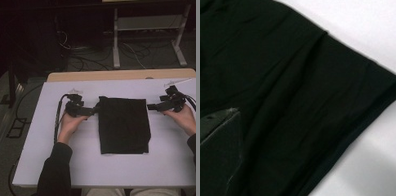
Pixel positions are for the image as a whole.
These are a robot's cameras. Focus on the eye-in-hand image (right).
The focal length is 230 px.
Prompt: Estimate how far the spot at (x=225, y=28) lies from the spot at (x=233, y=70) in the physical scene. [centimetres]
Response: 5.5

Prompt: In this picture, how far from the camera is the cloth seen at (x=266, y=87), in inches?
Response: 7.2

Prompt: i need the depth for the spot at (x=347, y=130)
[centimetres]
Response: 14.6

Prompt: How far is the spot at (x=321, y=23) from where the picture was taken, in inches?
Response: 8.6

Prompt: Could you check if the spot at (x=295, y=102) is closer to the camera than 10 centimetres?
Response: No.

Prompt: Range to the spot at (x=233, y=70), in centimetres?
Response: 21.1

